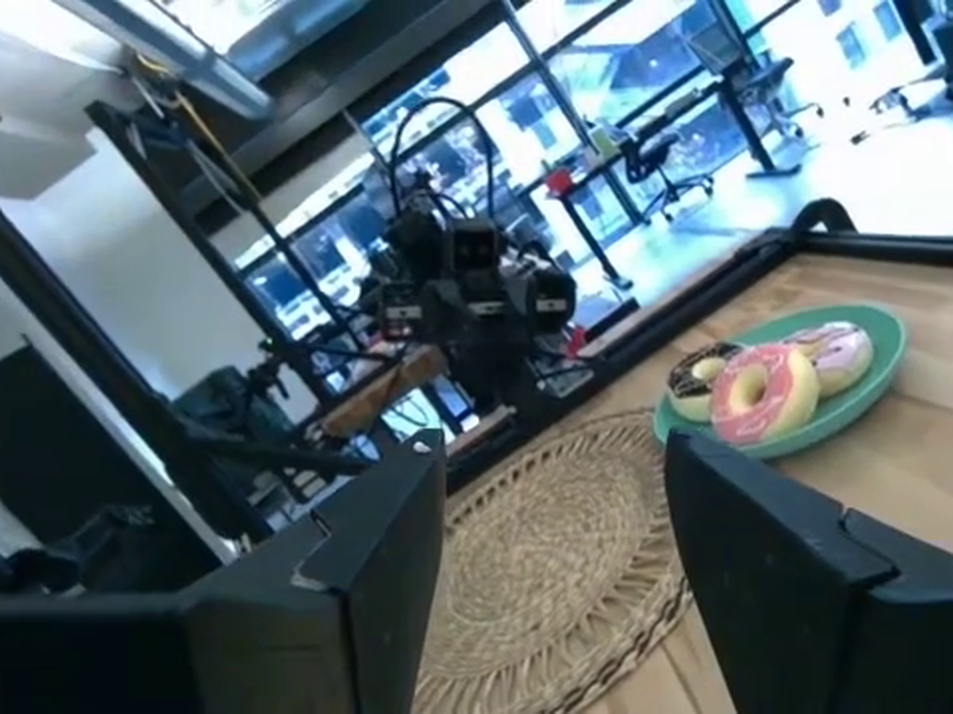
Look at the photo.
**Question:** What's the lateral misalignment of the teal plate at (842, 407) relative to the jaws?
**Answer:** right 20.7 centimeters

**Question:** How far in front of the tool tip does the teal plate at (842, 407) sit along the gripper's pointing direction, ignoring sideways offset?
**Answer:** ~28.6 centimeters

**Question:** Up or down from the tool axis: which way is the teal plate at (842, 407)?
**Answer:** down

